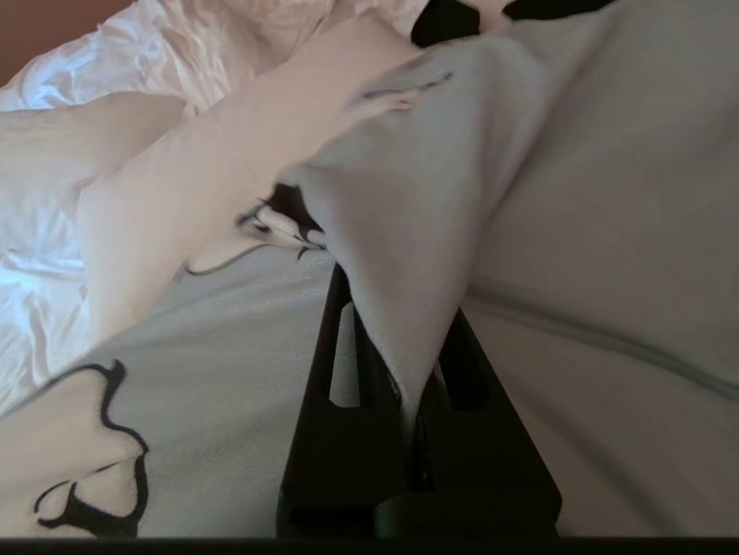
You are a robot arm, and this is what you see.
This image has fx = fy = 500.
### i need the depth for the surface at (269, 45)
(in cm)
Approx. 113.5 centimetres.

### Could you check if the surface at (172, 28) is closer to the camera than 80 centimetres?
No.

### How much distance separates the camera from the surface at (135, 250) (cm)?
Approx. 76.2 centimetres.

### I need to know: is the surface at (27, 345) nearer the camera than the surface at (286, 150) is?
No.

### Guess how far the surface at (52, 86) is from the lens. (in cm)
Approx. 137.4 centimetres.

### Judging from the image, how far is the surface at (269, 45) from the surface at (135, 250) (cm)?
Approx. 62.8 centimetres.

